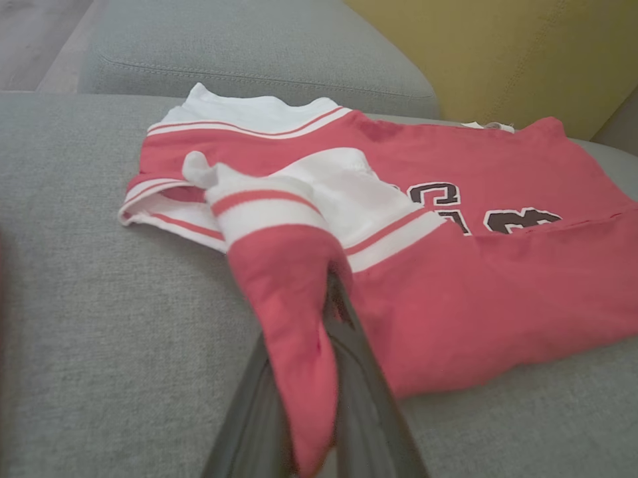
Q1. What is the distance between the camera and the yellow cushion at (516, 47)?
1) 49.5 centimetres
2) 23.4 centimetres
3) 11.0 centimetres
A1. 1

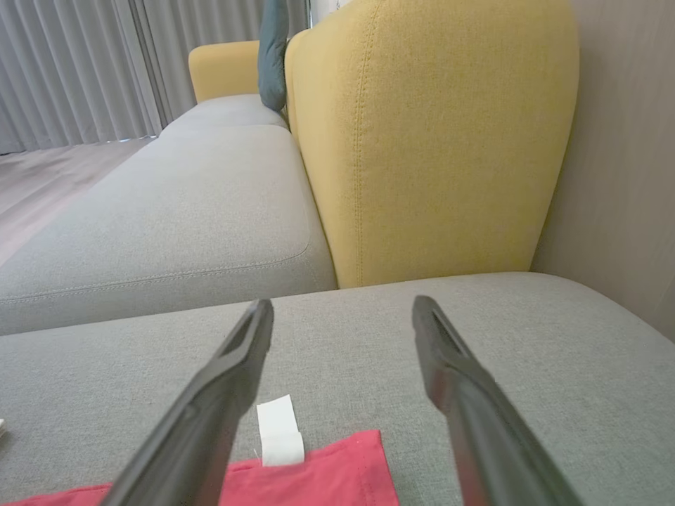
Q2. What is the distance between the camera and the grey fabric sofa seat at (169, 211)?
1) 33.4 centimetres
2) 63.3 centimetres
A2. 2

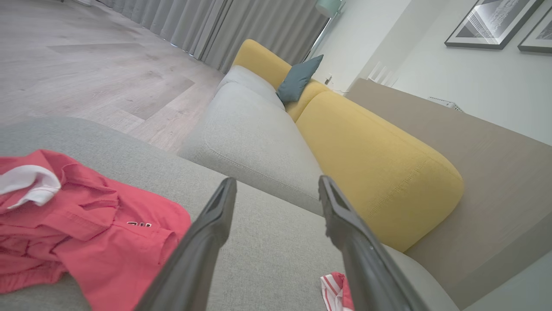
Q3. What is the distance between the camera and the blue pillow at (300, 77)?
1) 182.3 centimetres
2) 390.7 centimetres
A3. 1

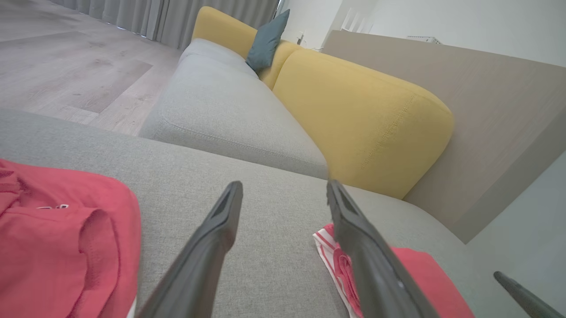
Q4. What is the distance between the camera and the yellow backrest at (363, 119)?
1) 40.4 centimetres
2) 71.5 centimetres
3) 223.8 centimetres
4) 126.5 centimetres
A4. 2

